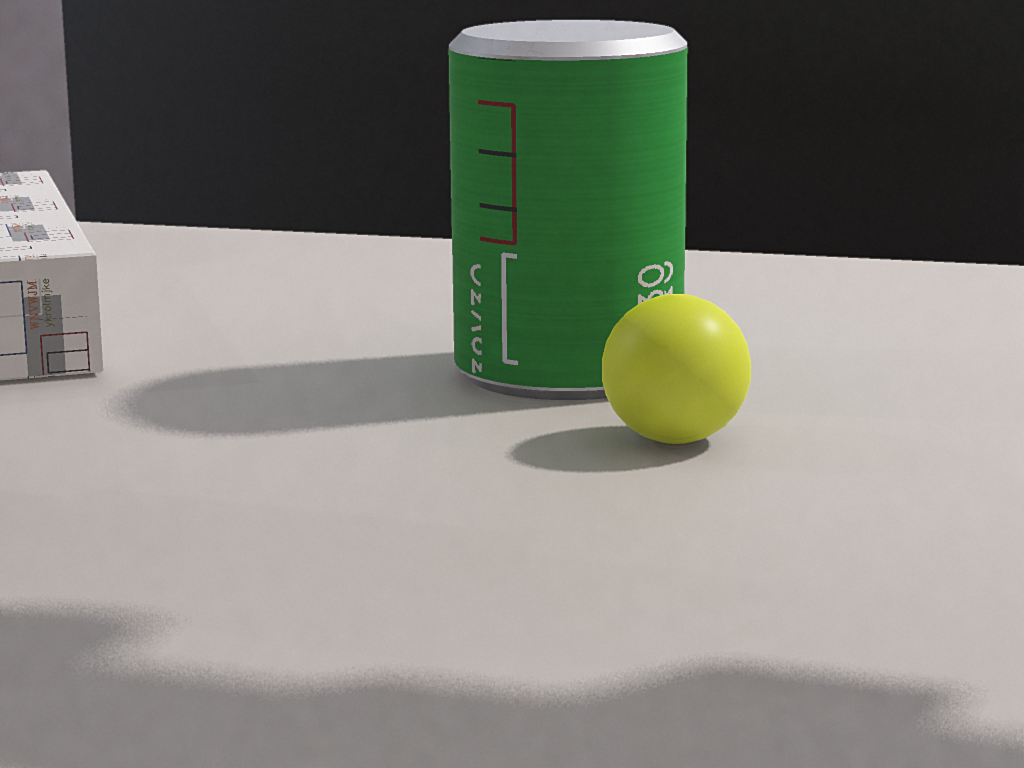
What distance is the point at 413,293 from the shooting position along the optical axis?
31.81 inches

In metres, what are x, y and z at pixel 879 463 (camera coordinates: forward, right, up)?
(0.595, 0.102, -0.022)

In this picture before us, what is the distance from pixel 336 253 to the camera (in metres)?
0.881

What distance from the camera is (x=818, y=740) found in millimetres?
421

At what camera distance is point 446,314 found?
0.774m

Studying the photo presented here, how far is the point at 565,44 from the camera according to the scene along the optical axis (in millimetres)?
632

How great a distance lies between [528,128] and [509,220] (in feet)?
0.095

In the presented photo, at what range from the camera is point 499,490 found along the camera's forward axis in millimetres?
575

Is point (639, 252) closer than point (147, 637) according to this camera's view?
No

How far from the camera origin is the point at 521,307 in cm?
65.3

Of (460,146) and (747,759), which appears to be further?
(460,146)

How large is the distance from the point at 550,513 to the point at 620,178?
0.130m

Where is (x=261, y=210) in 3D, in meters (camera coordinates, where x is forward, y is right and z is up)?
(1.283, -0.150, 0.104)

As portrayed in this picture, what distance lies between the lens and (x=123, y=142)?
4.252ft

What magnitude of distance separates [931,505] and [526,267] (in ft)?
0.504

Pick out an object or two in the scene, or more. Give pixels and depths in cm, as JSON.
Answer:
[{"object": "ball", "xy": [676, 368], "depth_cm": 59.2}]

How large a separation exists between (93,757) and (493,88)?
286 mm

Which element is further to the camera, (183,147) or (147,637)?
(183,147)
